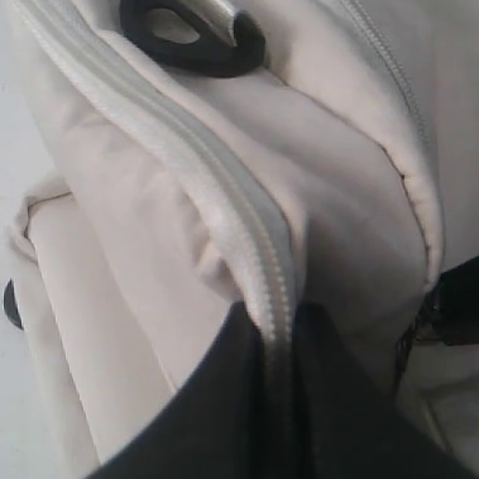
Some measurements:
Q1. Along the approach direction, how far must the gripper still advance to reach the bag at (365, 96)?
A1. 0.044 m

Q2. Say whether the white zipper at (248, 226) is less than 0.05 m from the pincer tips. True or false?
A2. true

Q3. up or down, end-effector frame, gripper line to the bag, how far
A3. 0.039 m up

Q4. What's the sideways correction so the jaws line up with the bag?
A4. 0.021 m to the right

